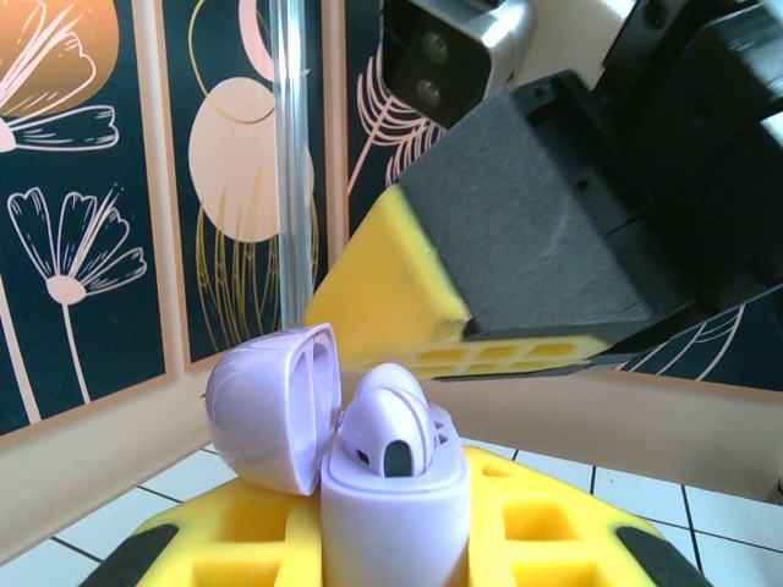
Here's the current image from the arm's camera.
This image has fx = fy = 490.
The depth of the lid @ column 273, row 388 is 7cm.
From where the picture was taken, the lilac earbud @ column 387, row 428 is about 6cm away.
